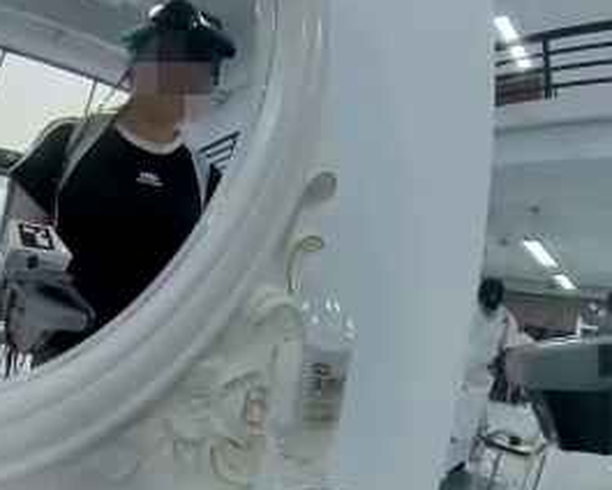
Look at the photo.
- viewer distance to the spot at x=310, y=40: 0.33 m
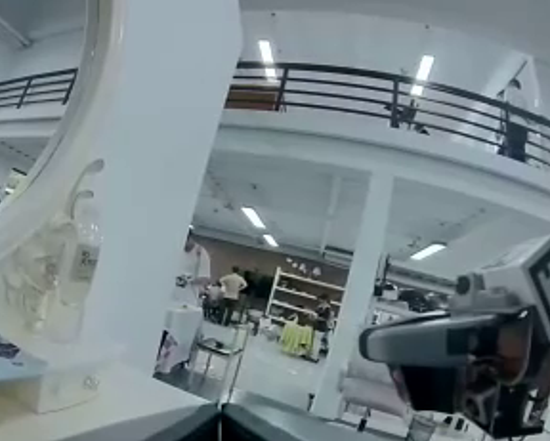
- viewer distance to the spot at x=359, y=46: 4.38 m
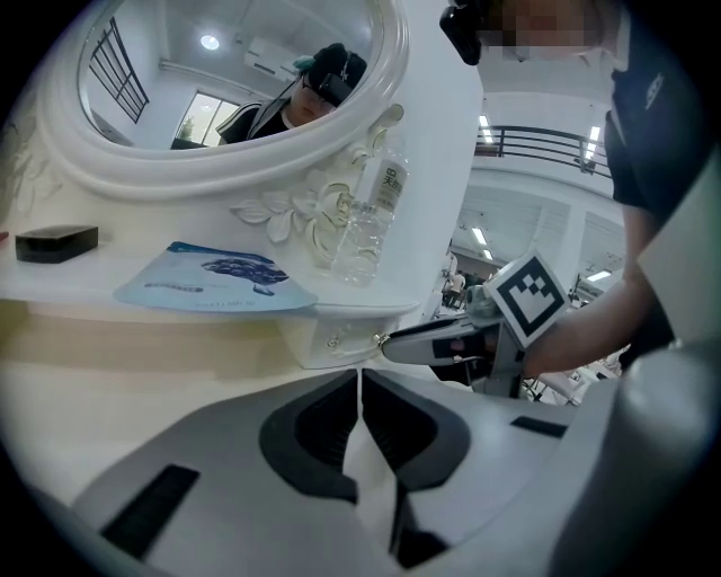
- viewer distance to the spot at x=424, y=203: 0.46 m
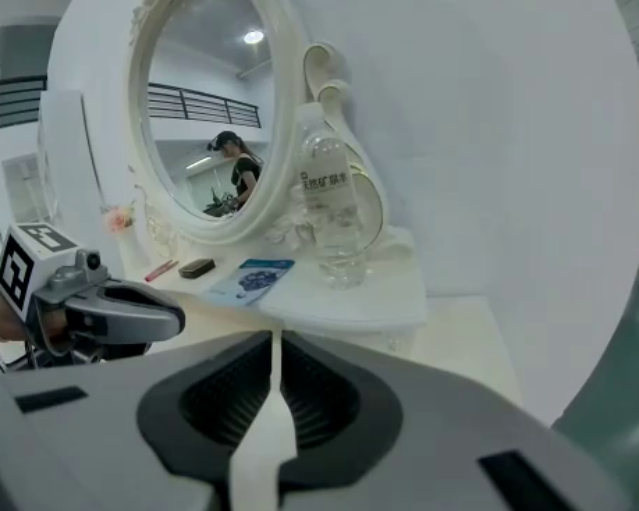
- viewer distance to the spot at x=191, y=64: 0.30 m
